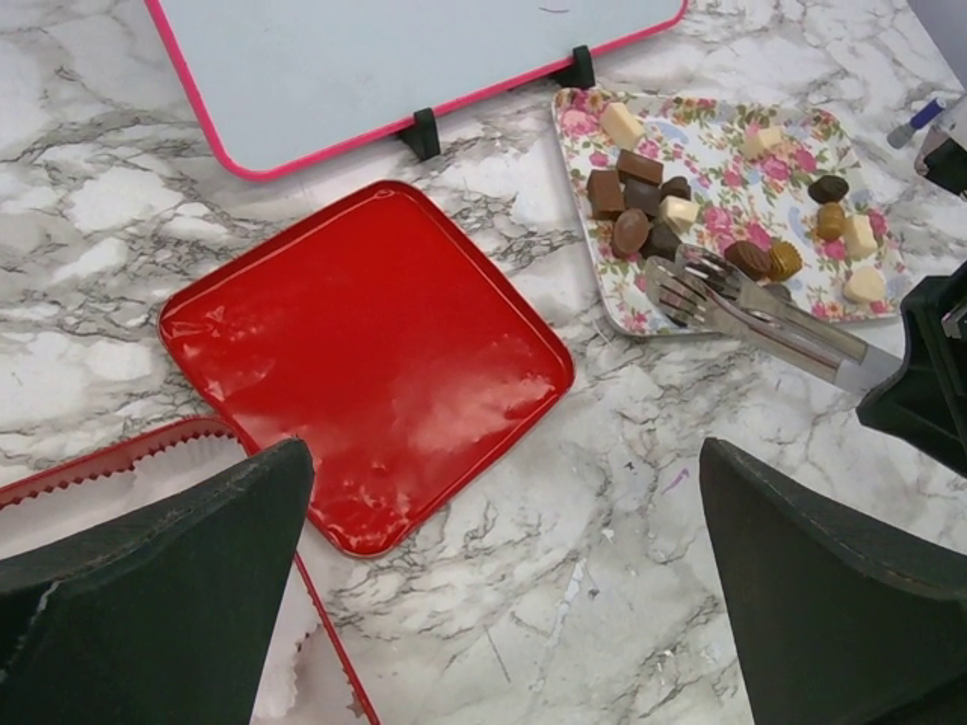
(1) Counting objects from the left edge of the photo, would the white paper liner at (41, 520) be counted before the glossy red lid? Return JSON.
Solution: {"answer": "yes"}
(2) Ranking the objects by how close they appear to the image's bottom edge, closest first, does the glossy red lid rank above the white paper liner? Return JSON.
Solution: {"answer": "no"}
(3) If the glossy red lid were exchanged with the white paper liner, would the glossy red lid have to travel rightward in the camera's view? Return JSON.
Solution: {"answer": "no"}
